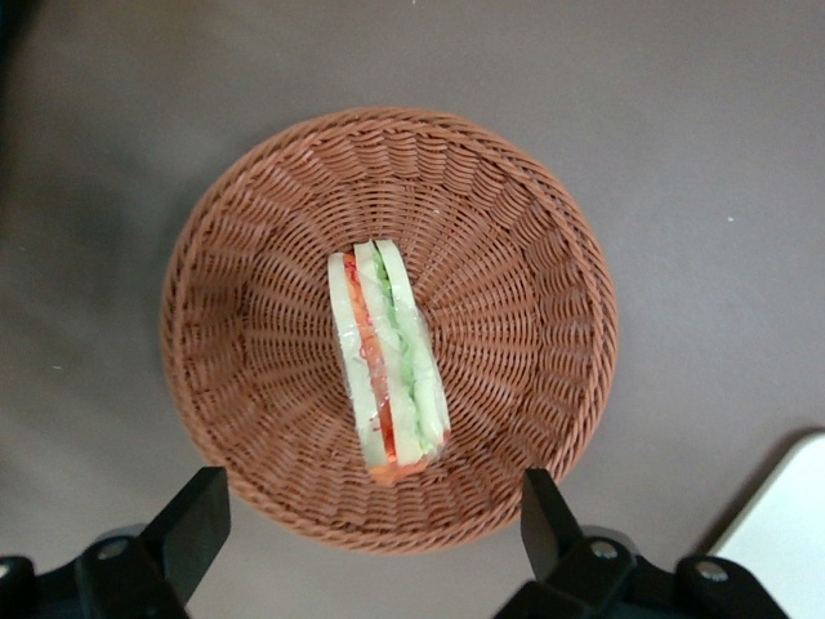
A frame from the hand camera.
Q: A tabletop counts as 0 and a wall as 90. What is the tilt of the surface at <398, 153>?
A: 61°
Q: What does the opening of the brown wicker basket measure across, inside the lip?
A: 27.3 centimeters
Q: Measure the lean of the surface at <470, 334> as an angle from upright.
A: 87°
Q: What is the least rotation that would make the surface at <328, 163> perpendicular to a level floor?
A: 28°
